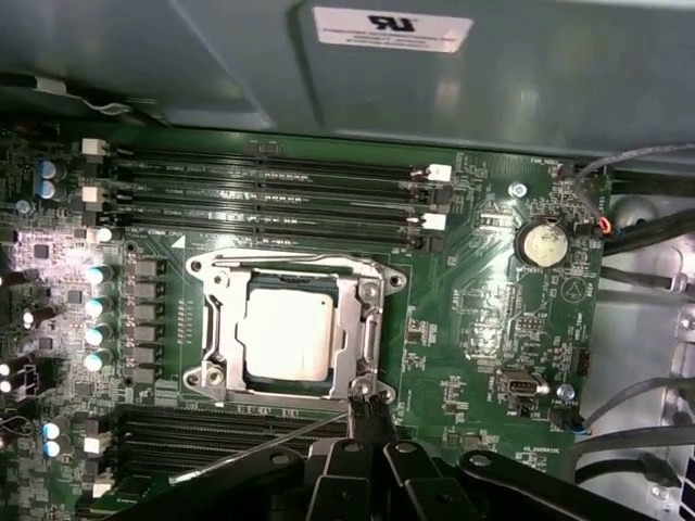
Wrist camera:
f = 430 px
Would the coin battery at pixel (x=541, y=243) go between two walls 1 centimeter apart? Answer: No
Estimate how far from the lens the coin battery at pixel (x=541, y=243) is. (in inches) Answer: Approximately 7.7 inches.
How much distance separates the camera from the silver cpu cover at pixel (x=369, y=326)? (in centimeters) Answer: The depth is 19.8 centimeters.
